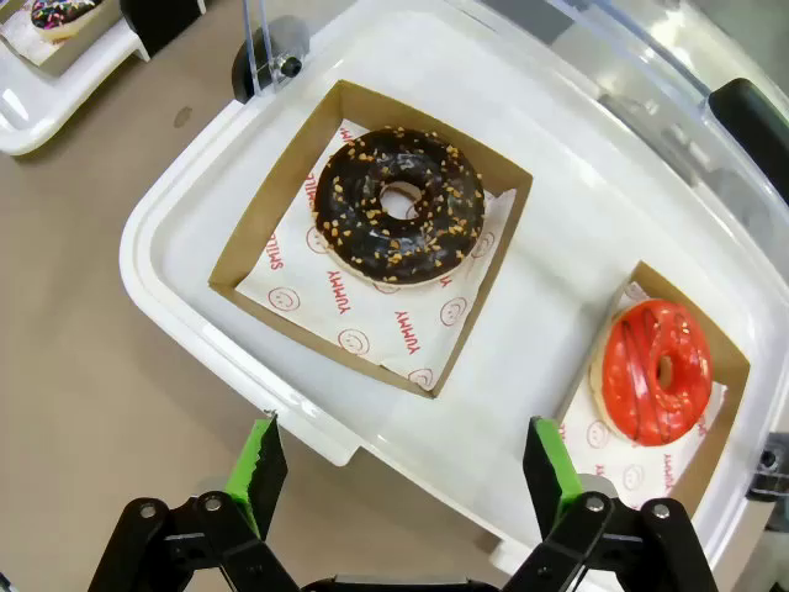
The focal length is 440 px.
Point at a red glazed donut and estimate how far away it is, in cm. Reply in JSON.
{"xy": [650, 375], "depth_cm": 22.6}
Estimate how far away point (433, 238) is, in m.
0.221
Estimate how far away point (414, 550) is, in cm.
23.6
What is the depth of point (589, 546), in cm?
7.6
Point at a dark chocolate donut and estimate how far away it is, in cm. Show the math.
Pixel: (390, 249)
Endpoints: (343, 147), (458, 263)
Apparent size = sqrt((458 - 343)^2 + (263 - 147)^2) = 163 px
Real size: about 8.9 cm
Depth = focal length * real size / apparent size = 440 * 8.9 / 163 = 24.0 cm
